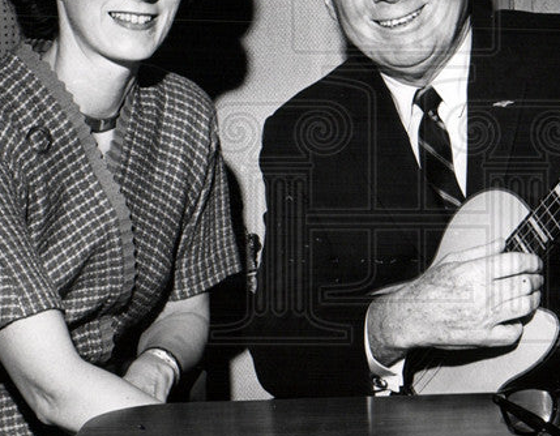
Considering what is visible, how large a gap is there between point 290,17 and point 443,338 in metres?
0.56

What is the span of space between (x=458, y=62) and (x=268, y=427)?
2.23 ft

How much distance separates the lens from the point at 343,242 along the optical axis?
184 centimetres

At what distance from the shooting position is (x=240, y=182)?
188 centimetres

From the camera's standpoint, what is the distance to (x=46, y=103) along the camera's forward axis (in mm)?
1769

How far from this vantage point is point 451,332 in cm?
180

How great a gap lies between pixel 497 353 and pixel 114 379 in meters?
0.59

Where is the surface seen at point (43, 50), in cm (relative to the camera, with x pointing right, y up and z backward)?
(-37, 26, -182)

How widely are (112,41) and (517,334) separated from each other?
78 cm

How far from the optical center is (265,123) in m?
1.84

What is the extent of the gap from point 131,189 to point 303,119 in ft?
0.96

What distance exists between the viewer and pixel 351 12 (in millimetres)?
1807

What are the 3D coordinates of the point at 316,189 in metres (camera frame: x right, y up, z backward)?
(0.06, 0.05, -1.84)

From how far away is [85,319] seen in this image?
180 cm

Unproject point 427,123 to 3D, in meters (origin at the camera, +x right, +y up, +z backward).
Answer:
(0.24, 0.15, -1.83)

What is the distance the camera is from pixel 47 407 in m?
1.70

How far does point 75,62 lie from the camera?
1802mm

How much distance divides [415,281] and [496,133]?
27 cm
